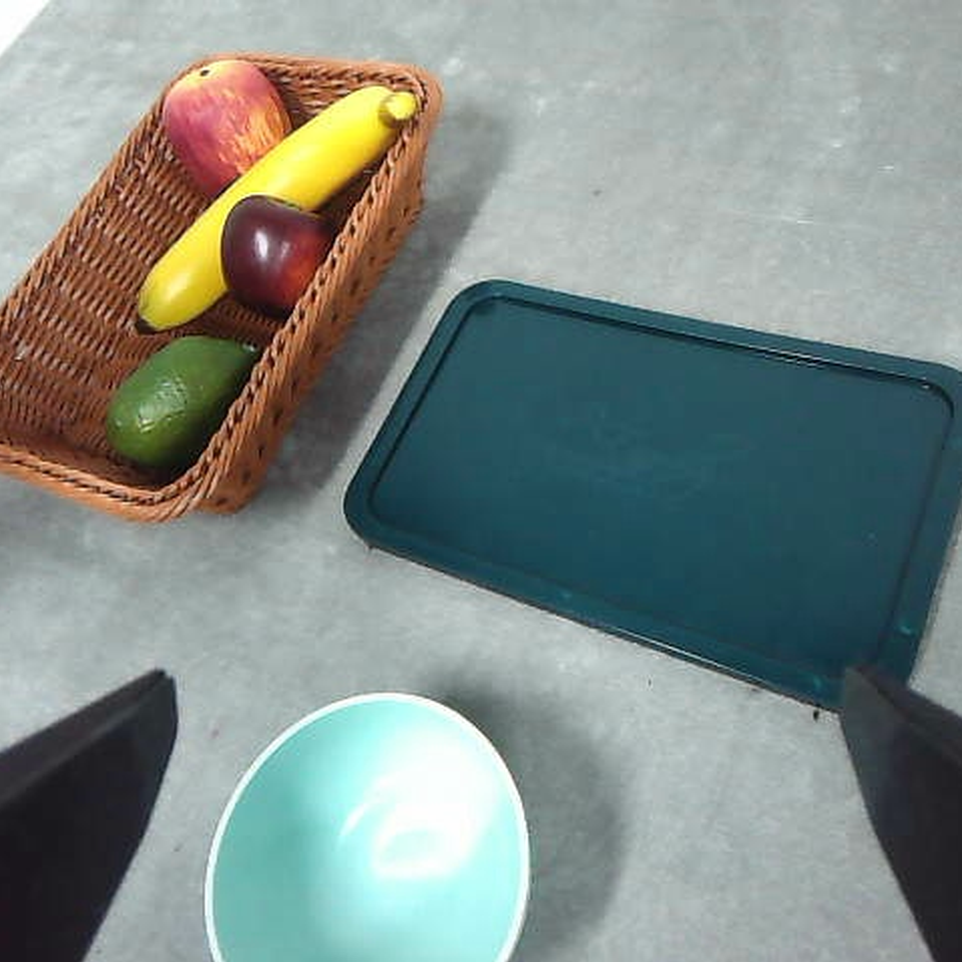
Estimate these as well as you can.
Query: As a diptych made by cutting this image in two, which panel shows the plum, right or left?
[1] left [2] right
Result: [1] left
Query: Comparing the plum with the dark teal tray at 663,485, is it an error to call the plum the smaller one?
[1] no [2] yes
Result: [1] no
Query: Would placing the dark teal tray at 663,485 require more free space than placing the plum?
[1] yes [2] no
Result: [1] yes
